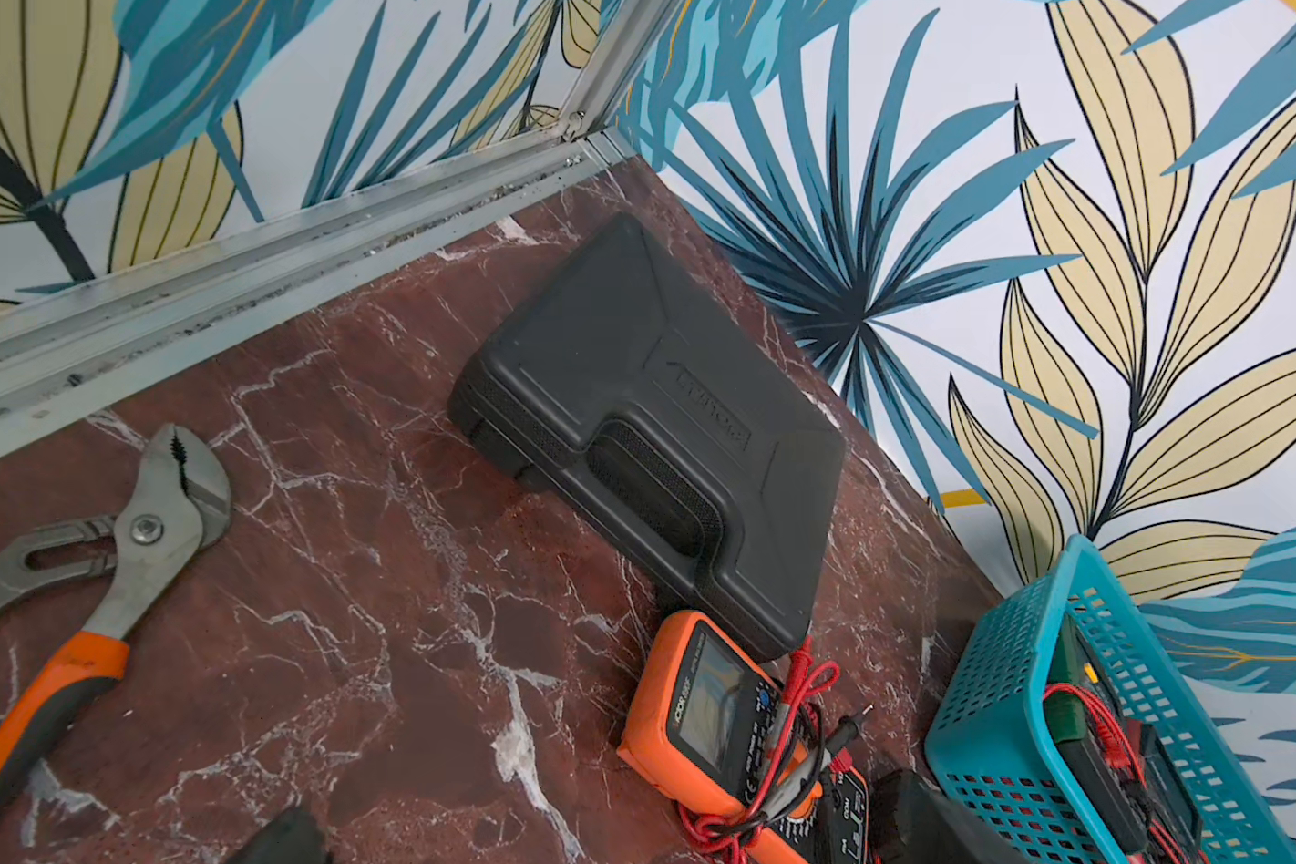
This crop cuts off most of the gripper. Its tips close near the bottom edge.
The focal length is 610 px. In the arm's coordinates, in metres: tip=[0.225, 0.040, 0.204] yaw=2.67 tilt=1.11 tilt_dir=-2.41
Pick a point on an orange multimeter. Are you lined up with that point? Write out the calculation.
Orange multimeter: pixel (703, 717)
Spot straight below the gripper: (314, 847)
Gap right in the picture ~ 0.158 m
Gap up in the picture ~ 0.054 m
Picture right, in the arm's axes = (cos(yaw), sin(yaw)) = (cos(2.67), sin(2.67)) = (-0.891, 0.454)
Picture up, in the arm's axes = (-sin(yaw), cos(yaw)) = (-0.454, -0.891)
Move = gap right * picture right + gap up * picture up = 0.158 * (-0.891, 0.454) + 0.054 * (-0.454, -0.891) = (-0.165, 0.024) m
New position = tip + move = (0.225, 0.040) + (-0.165, 0.024) = (0.060, 0.064) m
Distance to move = sqrt((-0.165)**2 + 0.024**2) = 0.167 m
Lined up (within 0.02 m)? 0.167 >= 0.02, so no
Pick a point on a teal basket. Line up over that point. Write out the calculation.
Teal basket: pixel (1000, 770)
Spot straight below the gripper: (314, 847)
Gap right in the picture ~ 0.392 m
Gap up in the picture ~ 0.043 m
Picture right, in the arm's axes = (cos(yaw), sin(yaw)) = (cos(2.67), sin(2.67)) = (-0.891, 0.454)
Picture up, in the arm's axes = (-sin(yaw), cos(yaw)) = (-0.454, -0.891)
Move = gap right * picture right + gap up * picture up = 0.392 * (-0.891, 0.454) + 0.043 * (-0.454, -0.891) = (-0.369, 0.140) m
New position = tip + move = (0.225, 0.040) + (-0.369, 0.140) = (-0.144, 0.180) m
Distance to move = sqrt((-0.369)**2 + 0.140**2) = 0.395 m
Lined up before moving (within 0.02 m)? 0.395 >= 0.02, so no
